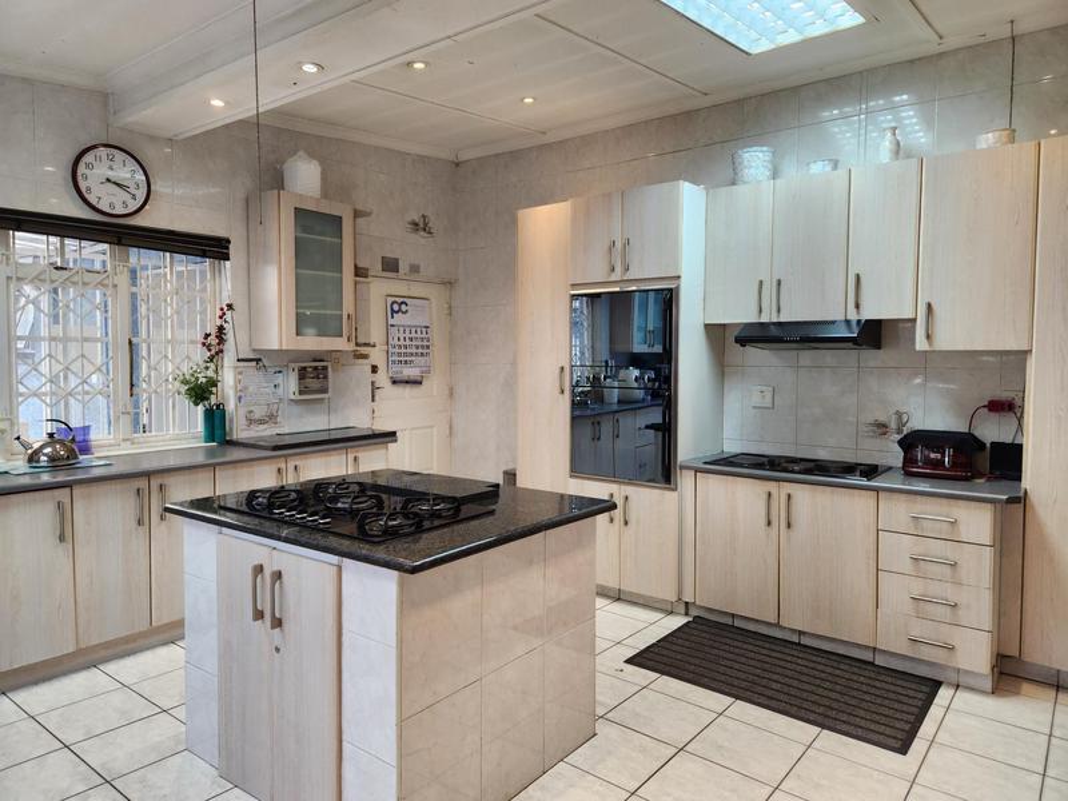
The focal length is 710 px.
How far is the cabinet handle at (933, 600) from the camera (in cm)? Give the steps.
Edges: (909, 596), (957, 605)
True span ≈ 21.7 cm
Span in the image = √((957 - 909)² + (605 - 596)²) = 49 px
Depth = focal length · true span / span in the image = 710 · 21.7 / 49 = 314.4 cm
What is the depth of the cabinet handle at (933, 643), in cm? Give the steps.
Edges: (906, 637), (955, 648)
True span ≈ 22.3 cm
Span in the image = √((955 - 906)² + (648 - 637)²) = 50 px
Depth = focal length · true span / span in the image = 710 · 22.3 / 50 = 316.7 cm
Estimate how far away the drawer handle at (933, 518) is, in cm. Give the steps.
Edges: (909, 515), (956, 521)
True span ≈ 21.3 cm
Span in the image = √((956 - 909)² + (521 - 515)²) = 47 px
Depth = focal length · true span / span in the image = 710 · 21.3 / 47 = 321.8 cm
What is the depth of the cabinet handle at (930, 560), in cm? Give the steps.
Edges: (909, 557), (957, 564)
True span ≈ 21.0 cm
Span in the image = √((957 - 909)² + (564 - 557)²) = 49 px
Depth = focal length · true span / span in the image = 710 · 21.0 / 49 = 304.3 cm
